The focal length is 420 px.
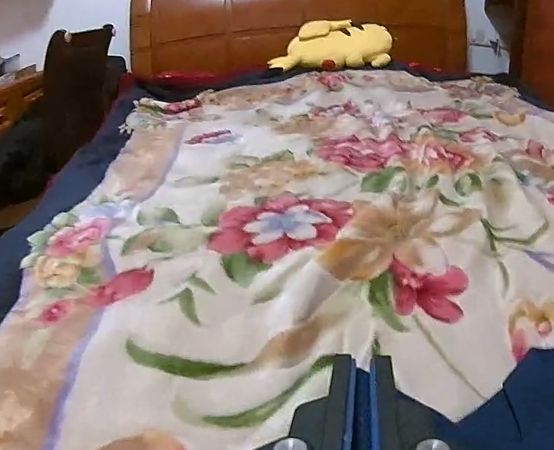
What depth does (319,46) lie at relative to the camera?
57.88 inches

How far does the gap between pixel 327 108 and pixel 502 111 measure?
523 millimetres

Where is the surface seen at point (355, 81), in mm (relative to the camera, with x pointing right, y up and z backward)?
(256, 506, -1372)

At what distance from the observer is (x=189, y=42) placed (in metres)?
1.600

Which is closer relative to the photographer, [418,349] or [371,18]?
[418,349]

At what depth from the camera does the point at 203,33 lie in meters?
1.595

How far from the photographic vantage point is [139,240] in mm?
578

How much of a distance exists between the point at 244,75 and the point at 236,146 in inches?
25.24

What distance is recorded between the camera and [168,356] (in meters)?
0.370

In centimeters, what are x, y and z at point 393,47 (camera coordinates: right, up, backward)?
(46.6, 77.9, -162.9)

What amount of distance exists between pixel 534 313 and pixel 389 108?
879 millimetres

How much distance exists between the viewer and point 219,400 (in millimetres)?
322

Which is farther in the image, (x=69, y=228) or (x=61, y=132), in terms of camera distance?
(x=61, y=132)

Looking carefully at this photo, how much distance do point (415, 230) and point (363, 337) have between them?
0.206 metres

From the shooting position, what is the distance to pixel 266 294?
1.439 ft

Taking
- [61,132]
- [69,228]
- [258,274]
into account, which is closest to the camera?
[258,274]

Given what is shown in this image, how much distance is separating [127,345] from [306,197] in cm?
37.1

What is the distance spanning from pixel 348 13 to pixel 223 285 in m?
1.526

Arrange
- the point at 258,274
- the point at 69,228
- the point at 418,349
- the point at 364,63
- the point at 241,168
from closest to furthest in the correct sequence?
the point at 418,349, the point at 258,274, the point at 69,228, the point at 241,168, the point at 364,63

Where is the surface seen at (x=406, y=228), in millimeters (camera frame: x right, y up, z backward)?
(169, -3, -524)

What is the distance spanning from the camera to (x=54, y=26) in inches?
63.24

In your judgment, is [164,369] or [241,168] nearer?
[164,369]

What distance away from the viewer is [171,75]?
1440mm
